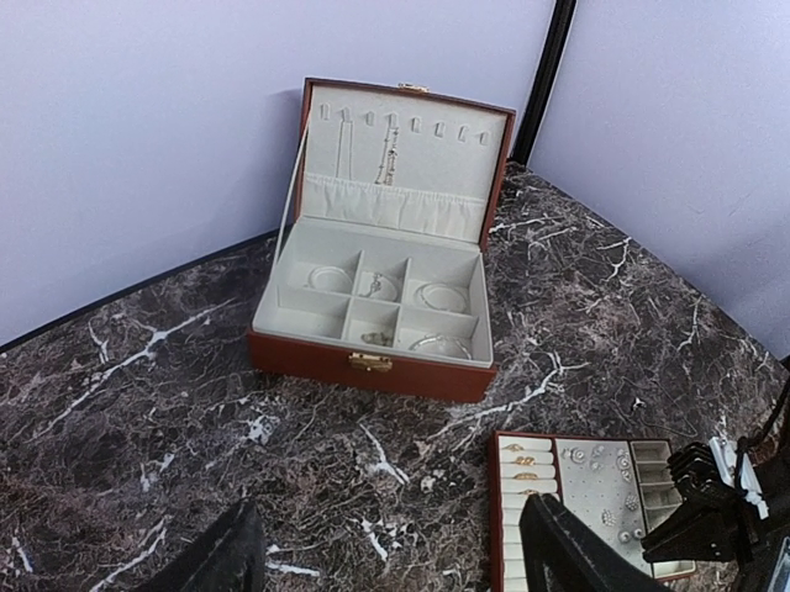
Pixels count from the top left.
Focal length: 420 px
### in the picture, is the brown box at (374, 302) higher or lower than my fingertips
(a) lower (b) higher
(b)

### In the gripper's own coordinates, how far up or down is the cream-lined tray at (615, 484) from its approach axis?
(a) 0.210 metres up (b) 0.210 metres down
(b)

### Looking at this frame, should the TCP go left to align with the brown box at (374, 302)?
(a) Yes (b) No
(a)

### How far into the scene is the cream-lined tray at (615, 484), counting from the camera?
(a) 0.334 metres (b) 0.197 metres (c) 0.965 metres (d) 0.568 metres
(a)

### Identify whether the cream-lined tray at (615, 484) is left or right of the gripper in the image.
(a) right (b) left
(a)

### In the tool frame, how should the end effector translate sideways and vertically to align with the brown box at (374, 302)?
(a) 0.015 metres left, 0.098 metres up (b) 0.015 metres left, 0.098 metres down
(b)

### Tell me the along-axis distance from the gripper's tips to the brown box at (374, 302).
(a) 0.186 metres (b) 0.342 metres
(b)

